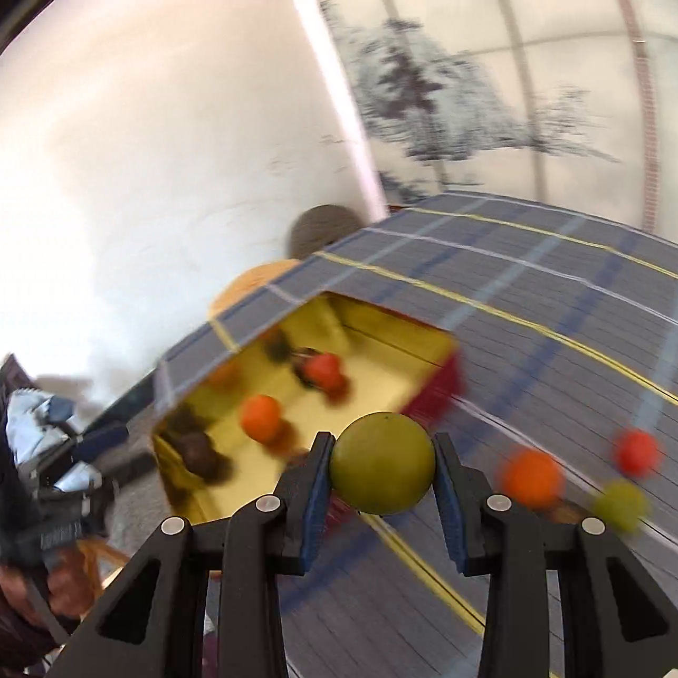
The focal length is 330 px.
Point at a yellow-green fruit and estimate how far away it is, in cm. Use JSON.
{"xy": [382, 458], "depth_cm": 9.8}
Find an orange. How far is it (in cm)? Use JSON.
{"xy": [531, 477], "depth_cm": 16.0}
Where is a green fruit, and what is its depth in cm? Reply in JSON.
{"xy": [622, 506], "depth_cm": 12.5}
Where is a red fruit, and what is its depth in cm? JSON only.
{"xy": [637, 448], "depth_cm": 15.0}
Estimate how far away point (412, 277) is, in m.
0.404
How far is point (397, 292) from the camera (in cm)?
38.8
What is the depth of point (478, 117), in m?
0.928
